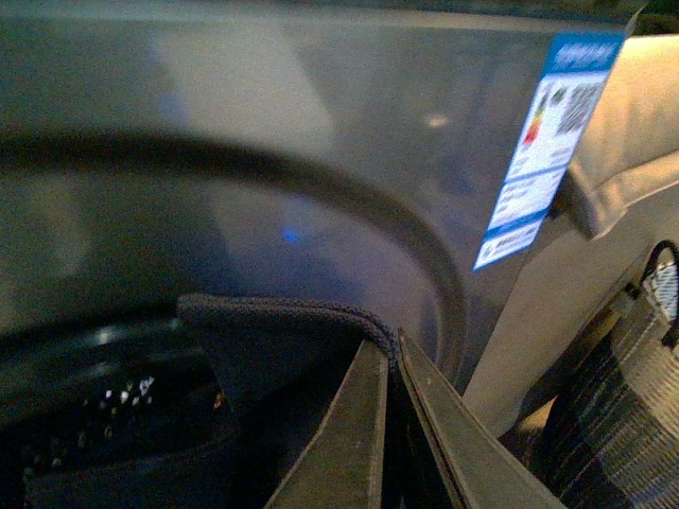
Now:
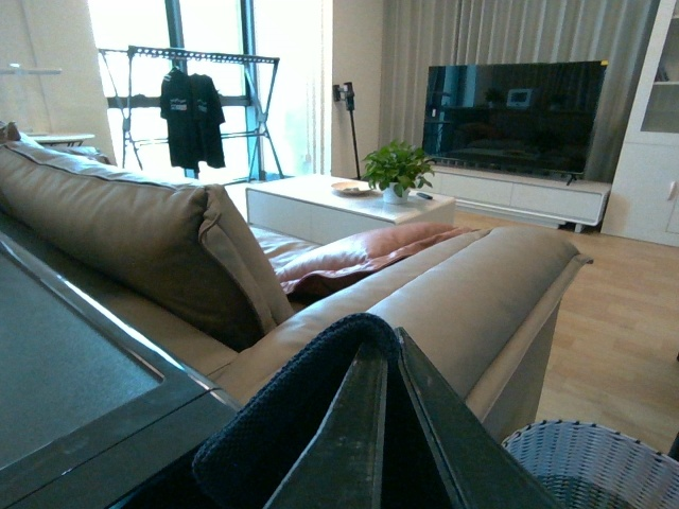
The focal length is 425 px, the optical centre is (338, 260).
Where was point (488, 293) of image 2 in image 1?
out of view
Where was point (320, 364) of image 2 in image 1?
on the gripper
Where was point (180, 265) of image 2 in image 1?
out of view
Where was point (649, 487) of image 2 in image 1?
out of view
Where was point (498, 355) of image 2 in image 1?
out of view
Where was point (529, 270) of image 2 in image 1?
out of view
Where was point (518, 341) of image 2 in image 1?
out of view
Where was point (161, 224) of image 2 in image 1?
out of view
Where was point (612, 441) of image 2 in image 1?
out of view
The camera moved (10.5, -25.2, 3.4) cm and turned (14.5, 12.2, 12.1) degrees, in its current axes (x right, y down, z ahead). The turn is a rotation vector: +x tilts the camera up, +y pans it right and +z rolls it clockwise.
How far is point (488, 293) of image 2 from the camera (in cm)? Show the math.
Same point in image 1: out of view, so can't triangulate
Depth by eye ≈ 68.9 cm
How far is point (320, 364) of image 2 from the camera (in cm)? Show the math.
Same point in image 1: it moves with the camera, so can't triangulate
Depth by eye ≈ 9.5 cm
